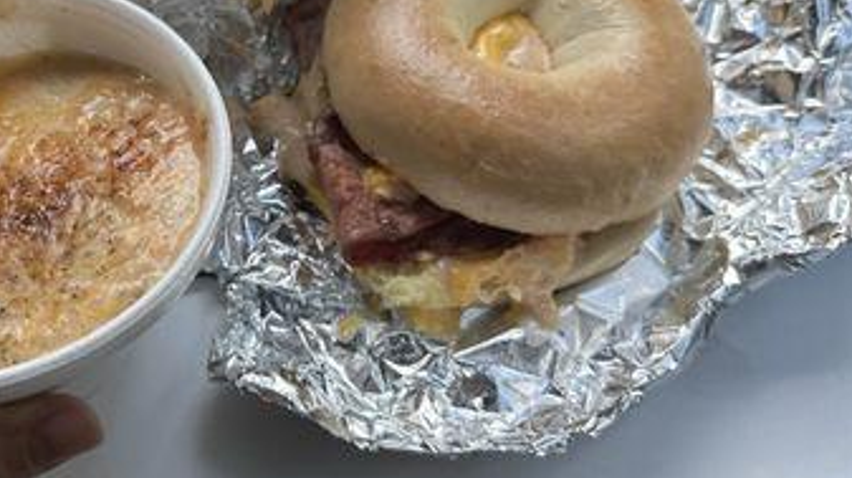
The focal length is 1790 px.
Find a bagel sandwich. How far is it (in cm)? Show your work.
Pixel: (489, 112)
Endpoints: (307, 193), (686, 21)
Apparent span = √((686 − 307)² + (193 − 21)²) = 416 px
Physical span ≈ 10.9 cm
Depth = focal length × physical span / apparent span = 1790 × 10.9 / 416 = 46.9 cm
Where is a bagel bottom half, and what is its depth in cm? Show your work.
Pixel: (499, 276)
Endpoints: (375, 302), (653, 226)
Apparent span = √((653 − 375)² + (302 − 226)²) = 288 px
Physical span ≈ 7.4 cm
Depth = focal length × physical span / apparent span = 1790 × 7.4 / 288 = 46.0 cm
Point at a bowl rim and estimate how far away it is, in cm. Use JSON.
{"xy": [11, 373], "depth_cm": 37.0}
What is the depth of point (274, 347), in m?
0.45
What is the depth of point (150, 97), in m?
0.43
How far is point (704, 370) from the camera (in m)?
0.46
